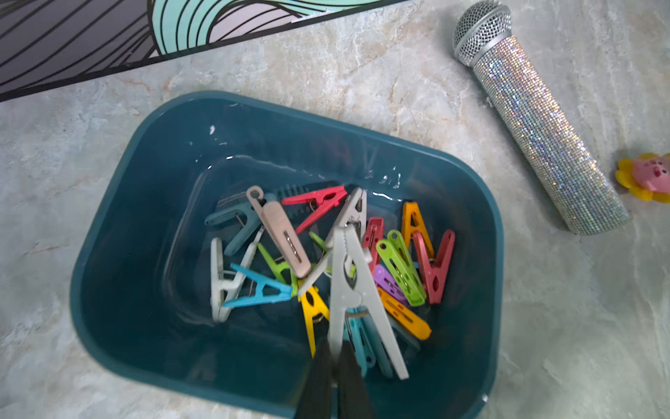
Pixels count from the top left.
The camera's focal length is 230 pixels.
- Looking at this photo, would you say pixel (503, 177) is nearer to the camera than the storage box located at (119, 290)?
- no
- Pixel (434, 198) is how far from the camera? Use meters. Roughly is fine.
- The range from the camera to pixel (434, 198) is 0.20 meters.
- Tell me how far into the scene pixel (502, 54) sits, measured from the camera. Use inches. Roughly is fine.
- The distance from the camera to pixel (502, 54) is 9 inches.
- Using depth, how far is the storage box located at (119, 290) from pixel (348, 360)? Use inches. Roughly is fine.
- In the real scene, the storage box located at (119, 290) and pixel (348, 360) are separated by 6 inches, point to point.
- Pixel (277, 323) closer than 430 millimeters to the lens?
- yes
